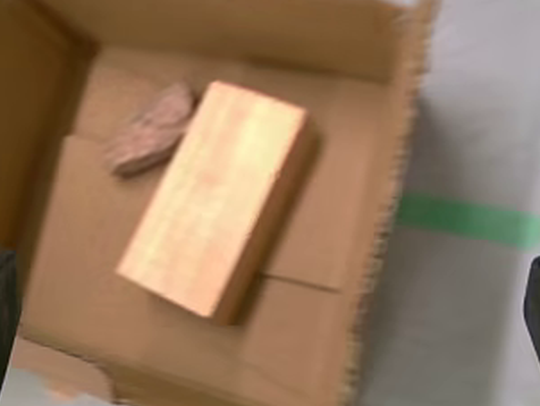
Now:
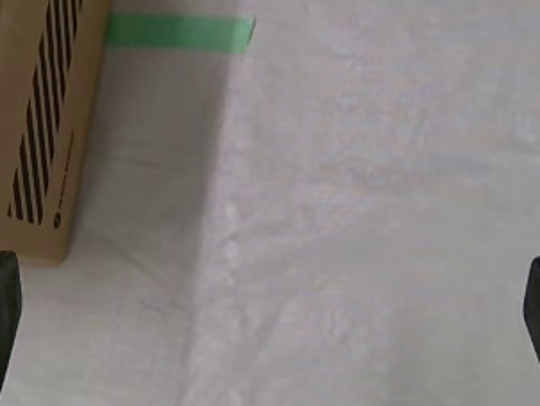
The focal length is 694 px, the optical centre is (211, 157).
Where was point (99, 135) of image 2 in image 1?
[383, 310]
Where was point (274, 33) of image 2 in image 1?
out of view
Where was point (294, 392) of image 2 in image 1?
out of view
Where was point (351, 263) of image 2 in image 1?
out of view
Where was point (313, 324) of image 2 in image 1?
out of view
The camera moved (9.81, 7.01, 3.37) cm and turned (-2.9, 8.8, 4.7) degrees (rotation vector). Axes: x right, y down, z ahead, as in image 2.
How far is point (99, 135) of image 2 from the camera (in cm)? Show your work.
Same point in image 1: (383, 310)
Lens distortion: small
With the camera's turn undone = (383, 310) rotated by (2.9, -8.8, -4.7) degrees = (282, 260)
Parallax in x = 282 - 99 = 183 px
Pixels from centre = 282 - 211 = 71 px
Depth = (focal length * move right - pixels from centre * move ahead) / parallax = (694 * 9.81 - 71 * 3.37) / 183 = (6808.14 - 239.27) / 183 = 6568.87 / 183 = 35.9 cm
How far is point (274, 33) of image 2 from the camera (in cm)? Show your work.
Same point in image 1: out of view, so can't triangulate
Depth by eye: about 35.2 cm
